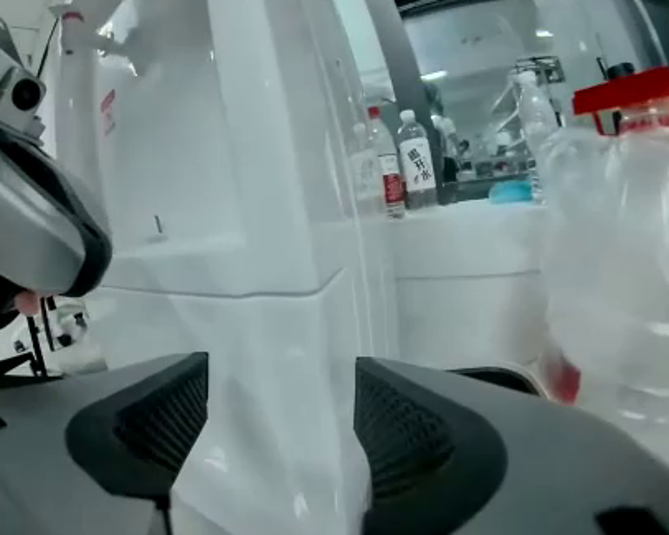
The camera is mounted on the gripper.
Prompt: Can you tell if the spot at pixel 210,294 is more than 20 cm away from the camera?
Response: No.

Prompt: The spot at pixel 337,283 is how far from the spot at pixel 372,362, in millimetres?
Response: 45 mm.

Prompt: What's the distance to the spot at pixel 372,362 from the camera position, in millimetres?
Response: 95 mm.

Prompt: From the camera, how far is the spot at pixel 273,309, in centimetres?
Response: 10.5 cm.

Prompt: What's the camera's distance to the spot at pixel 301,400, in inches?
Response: 4.5 in.

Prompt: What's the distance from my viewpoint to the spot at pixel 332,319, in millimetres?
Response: 117 mm.

